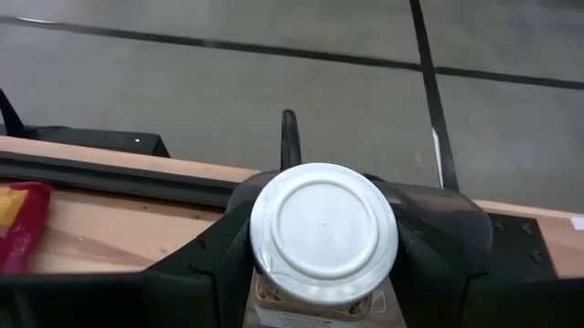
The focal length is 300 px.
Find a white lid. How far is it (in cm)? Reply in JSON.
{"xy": [323, 228], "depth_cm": 8.7}
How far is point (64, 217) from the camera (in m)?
0.232
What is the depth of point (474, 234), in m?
0.161
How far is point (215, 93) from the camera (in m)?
1.576
